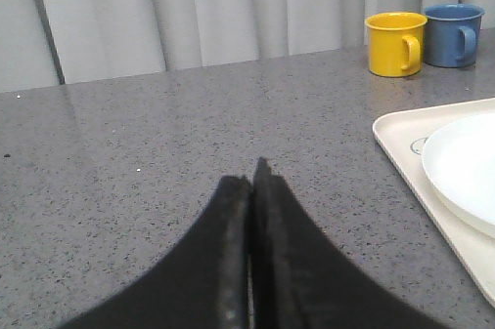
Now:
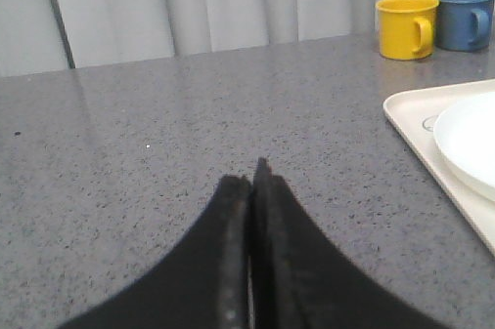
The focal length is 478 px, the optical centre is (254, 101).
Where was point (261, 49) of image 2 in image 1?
[252, 64]
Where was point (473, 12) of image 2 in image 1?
[461, 29]
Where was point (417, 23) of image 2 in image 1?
[405, 41]
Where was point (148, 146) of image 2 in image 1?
[139, 170]
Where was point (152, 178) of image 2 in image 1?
[143, 205]
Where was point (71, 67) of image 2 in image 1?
[61, 83]
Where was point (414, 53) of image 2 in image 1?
[402, 70]
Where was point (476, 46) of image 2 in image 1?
[464, 63]
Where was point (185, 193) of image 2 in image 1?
[176, 222]
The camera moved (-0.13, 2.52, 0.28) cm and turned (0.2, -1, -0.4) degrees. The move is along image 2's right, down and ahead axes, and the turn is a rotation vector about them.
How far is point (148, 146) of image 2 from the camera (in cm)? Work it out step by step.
In image 1: (139, 170)
Lens distortion: small
Without the rotation = (139, 170) rotated by (-0.2, 1, 0.4) degrees = (147, 171)
Shift in y = 171 - 146 = 25 px
Pixels from centre = 171 - 101 = 70 px
Depth = (focal length * move down - pixels from centre * move ahead) / shift = (478 * 2.52 - 70 * 0.28) / 25 = (1204.56 - 19.6) / 25 = 1184.96 / 25 = 47.4 cm
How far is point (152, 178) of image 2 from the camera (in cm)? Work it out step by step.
In image 1: (143, 205)
Lens distortion: small
Without the rotation = (143, 205) rotated by (-0.2, 1, 0.4) degrees = (151, 206)
Shift in y = 206 - 178 = 28 px
Pixels from centre = 206 - 101 = 105 px
Depth = (focal length * move down - pixels from centre * move ahead) / shift = (478 * 2.52 - 105 * 0.28) / 28 = (1204.56 - 29.4) / 28 = 1175.16 / 28 = 42.0 cm
